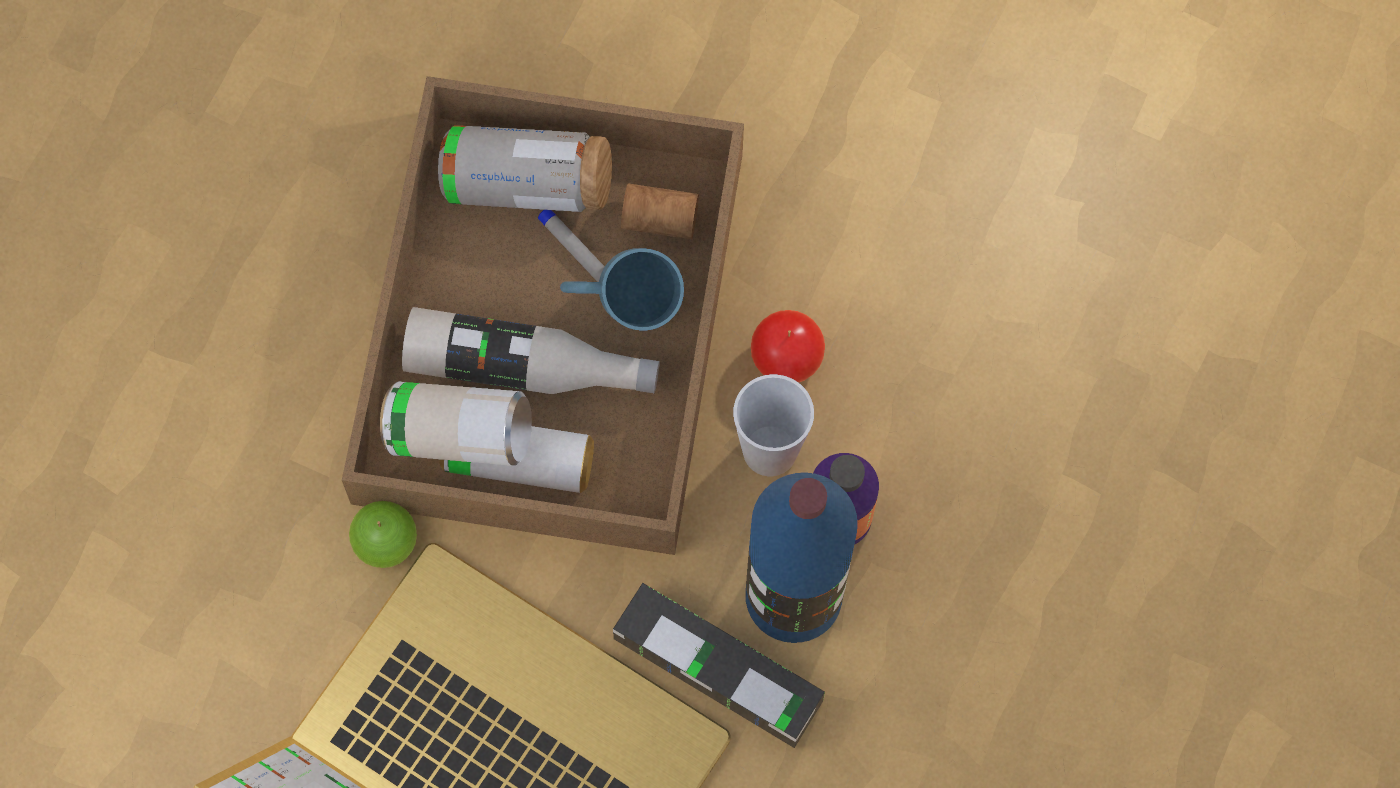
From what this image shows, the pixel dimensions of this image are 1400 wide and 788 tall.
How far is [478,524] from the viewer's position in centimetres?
259.2

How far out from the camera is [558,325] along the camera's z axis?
2.652 meters

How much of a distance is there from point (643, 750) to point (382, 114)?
670 millimetres

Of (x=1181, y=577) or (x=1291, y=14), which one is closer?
(x=1181, y=577)

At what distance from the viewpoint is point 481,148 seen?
2.624 meters

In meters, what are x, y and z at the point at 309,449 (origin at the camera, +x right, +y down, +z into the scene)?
(-0.359, 0.051, 2.614)

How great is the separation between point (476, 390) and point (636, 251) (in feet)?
0.626

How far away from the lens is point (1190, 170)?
8.893 ft

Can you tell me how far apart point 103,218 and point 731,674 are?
74.4 cm

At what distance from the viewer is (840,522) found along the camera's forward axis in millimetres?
2324

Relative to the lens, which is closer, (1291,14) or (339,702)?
(339,702)

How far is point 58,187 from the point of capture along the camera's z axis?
2697 millimetres

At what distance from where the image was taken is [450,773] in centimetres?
250.4

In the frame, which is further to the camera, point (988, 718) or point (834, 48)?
point (834, 48)

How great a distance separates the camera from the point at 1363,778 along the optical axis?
2521mm

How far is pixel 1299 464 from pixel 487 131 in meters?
0.810

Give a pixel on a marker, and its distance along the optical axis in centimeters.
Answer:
(572, 243), 266.3 centimeters

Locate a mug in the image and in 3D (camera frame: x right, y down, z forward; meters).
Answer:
(637, 288), at (-0.058, -0.098, 2.646)

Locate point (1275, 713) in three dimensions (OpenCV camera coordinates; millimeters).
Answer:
(514, 285, 2540)
